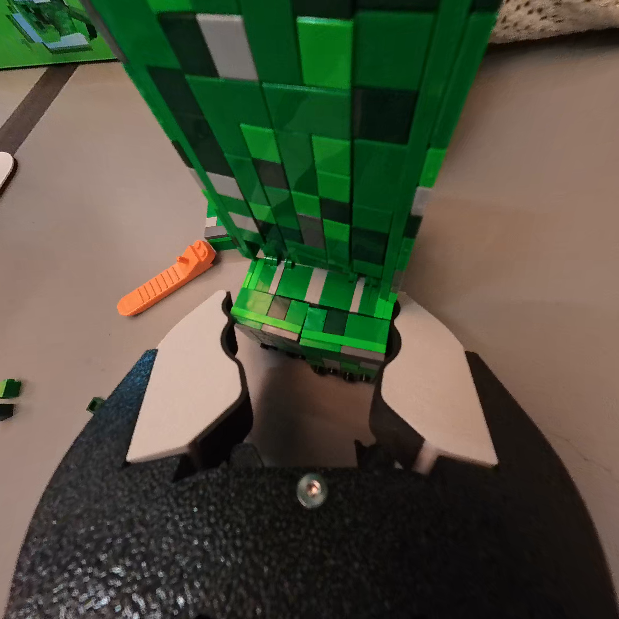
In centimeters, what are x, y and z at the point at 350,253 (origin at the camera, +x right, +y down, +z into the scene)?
(1.4, -1.9, 8.6)

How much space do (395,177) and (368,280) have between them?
52 millimetres

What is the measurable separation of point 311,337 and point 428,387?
0.145 ft

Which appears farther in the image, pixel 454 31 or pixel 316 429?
pixel 316 429

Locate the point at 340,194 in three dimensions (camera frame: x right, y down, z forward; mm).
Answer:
(8, -28, 64)

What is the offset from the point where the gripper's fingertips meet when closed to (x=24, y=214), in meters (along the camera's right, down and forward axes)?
(-0.253, -0.075, 0.086)

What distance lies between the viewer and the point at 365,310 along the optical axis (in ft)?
0.334

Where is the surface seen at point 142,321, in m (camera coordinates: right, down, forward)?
(-0.111, 0.008, 0.173)

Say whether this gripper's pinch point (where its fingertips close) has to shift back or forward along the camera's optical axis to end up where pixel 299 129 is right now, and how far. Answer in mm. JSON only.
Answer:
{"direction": "back", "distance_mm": 92}

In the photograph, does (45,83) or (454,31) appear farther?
(45,83)

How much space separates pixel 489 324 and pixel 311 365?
0.324ft

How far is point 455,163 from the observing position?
182 mm

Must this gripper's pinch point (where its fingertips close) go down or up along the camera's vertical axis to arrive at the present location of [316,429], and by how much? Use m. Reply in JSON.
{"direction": "down", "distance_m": 0.071}

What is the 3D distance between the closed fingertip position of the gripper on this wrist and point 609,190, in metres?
0.192

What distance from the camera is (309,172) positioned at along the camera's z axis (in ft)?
0.201

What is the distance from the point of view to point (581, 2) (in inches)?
6.99

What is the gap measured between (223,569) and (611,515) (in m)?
0.158

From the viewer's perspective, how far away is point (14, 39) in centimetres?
30.1

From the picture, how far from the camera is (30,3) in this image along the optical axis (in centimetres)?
26.7

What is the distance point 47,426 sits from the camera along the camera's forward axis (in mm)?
155

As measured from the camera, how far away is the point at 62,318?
183 mm

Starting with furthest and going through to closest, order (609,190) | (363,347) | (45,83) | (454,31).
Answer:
(45,83) > (609,190) > (363,347) > (454,31)

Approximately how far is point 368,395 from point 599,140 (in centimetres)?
22.6

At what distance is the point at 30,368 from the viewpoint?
172 mm

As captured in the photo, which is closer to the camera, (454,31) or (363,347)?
(454,31)

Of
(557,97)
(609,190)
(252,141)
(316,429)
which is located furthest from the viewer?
(557,97)

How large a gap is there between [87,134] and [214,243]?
8.79 inches
